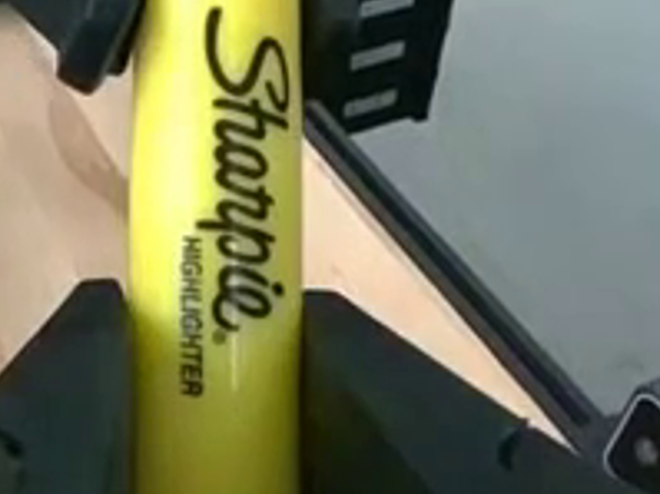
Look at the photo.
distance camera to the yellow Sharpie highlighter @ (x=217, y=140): 0.096 m
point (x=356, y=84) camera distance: 0.807 m
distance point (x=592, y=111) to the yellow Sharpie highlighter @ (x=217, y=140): 2.029 m
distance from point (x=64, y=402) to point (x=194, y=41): 0.037 m
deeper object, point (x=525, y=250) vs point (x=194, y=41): Point (x=525, y=250)
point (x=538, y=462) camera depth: 0.075 m
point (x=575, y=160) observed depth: 1.946 m
